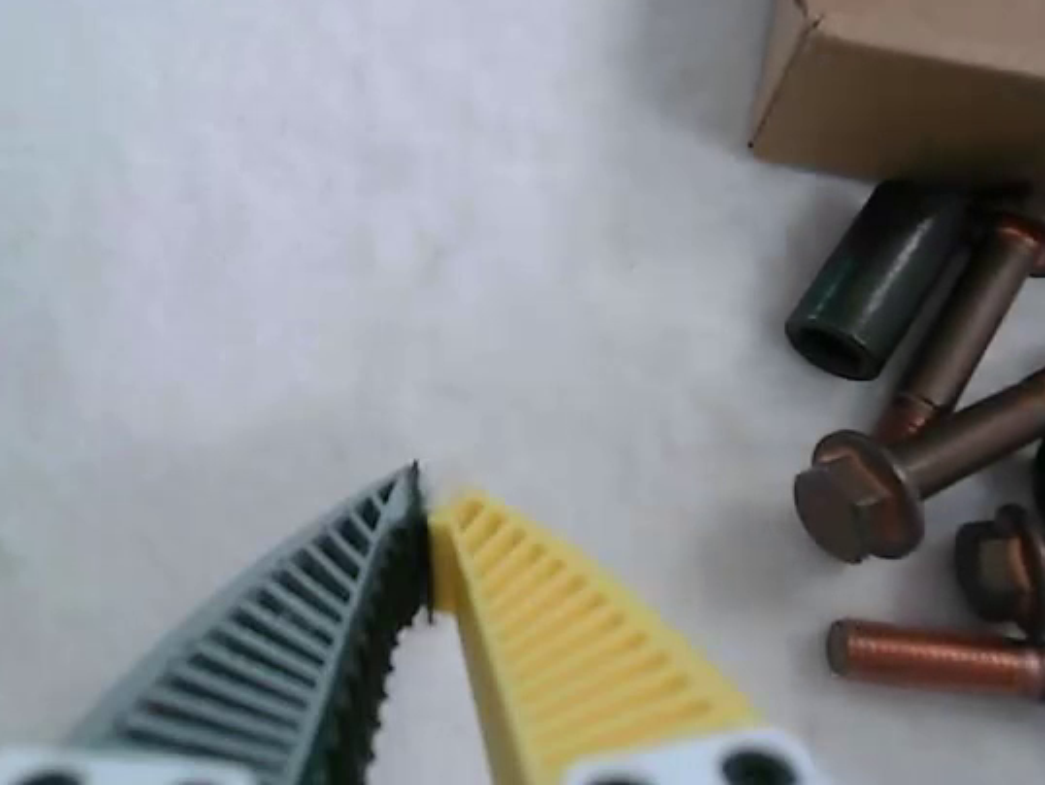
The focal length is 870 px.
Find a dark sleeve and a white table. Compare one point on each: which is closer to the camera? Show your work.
Dark sleeve: pixel (876, 280), depth ≈ 15.9 cm
White table: pixel (241, 144), depth ≈ 19.0 cm
Comparison: 15.9 < 19.0
Answer: dark sleeve
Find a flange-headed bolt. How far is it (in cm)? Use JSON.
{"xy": [865, 492], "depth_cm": 13.9}
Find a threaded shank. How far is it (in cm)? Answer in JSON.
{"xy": [952, 657], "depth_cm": 14.2}
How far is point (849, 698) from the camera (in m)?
0.150
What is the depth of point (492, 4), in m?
0.203
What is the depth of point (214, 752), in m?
0.080
